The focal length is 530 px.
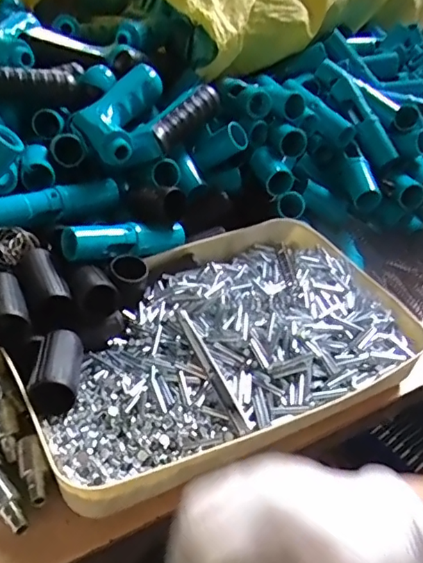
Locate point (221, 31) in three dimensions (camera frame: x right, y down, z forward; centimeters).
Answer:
(1.1, -26.9, 59.3)

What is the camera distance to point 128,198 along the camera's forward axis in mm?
524

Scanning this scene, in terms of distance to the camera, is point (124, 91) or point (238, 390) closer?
point (238, 390)

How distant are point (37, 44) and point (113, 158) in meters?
0.21

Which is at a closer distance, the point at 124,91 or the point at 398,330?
the point at 398,330

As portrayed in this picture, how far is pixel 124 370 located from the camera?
1.353ft

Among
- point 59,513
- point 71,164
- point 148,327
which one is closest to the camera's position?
point 59,513

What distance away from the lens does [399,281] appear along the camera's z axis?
0.59 metres

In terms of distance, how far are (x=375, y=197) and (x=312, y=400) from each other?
0.29m

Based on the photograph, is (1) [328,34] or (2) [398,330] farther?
(1) [328,34]

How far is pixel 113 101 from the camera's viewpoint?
543 millimetres

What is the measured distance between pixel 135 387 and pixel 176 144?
265mm

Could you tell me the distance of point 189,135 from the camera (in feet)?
1.85

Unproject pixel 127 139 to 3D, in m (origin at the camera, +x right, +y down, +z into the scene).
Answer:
(-0.079, -0.132, 0.506)

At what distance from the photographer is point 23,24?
64.7 centimetres

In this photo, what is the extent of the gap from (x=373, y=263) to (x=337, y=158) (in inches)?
5.20

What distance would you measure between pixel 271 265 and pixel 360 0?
20.90 inches

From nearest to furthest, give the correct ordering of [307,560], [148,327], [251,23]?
[307,560]
[148,327]
[251,23]

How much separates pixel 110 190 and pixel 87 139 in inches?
2.18

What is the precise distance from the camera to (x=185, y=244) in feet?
1.73

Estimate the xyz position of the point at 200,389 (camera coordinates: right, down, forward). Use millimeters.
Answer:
(-8, 82, 396)

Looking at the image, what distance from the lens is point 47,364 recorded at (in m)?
0.38

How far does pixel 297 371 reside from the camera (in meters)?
0.40
